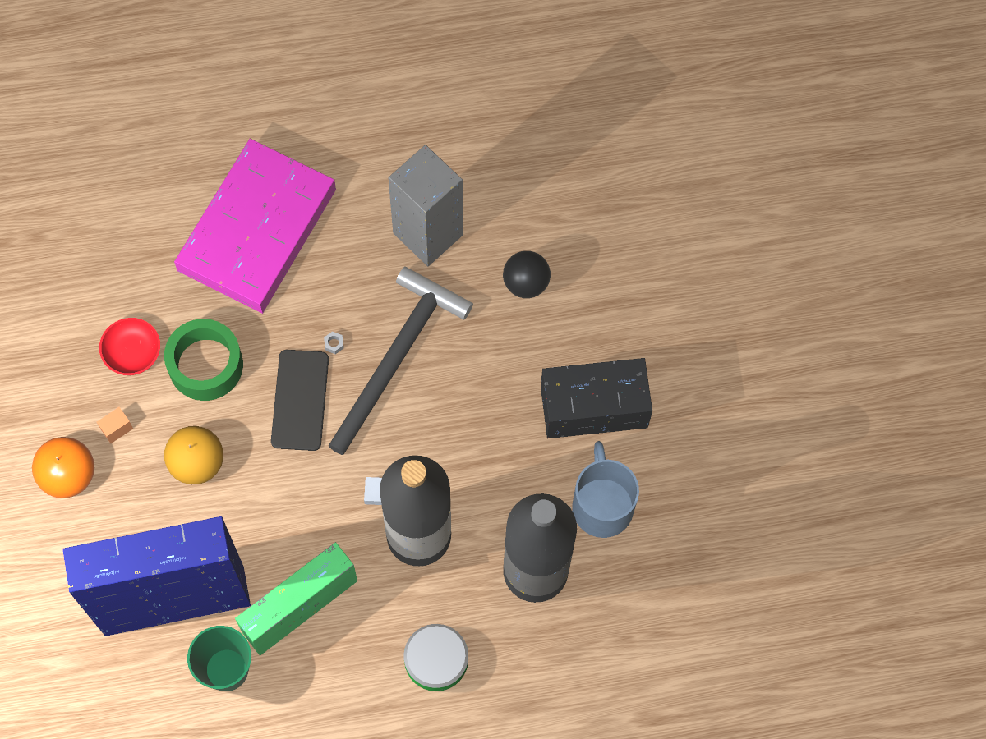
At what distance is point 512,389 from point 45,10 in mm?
902

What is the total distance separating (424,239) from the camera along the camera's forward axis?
2.873 meters

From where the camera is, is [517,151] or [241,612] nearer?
[241,612]

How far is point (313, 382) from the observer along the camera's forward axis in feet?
9.503

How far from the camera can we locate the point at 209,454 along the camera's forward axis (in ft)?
9.189

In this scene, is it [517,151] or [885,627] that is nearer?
[885,627]

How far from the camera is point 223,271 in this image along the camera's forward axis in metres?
2.915

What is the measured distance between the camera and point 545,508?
253.0cm

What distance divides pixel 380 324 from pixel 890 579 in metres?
0.783

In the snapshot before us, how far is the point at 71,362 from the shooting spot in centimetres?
291.0

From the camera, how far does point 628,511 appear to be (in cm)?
275.8

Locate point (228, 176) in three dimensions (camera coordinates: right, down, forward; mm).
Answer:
(-375, -274, 2962)

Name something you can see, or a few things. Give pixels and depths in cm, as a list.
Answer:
- box (255, 226): 293.8 cm
- phone (300, 400): 288.8 cm

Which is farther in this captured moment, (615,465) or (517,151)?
(517,151)

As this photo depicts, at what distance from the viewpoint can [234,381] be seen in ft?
9.466

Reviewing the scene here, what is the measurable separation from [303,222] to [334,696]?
66.5 cm

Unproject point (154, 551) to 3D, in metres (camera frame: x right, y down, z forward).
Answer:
(-0.412, 0.222, 2.551)

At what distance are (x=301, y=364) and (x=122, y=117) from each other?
1.531 ft
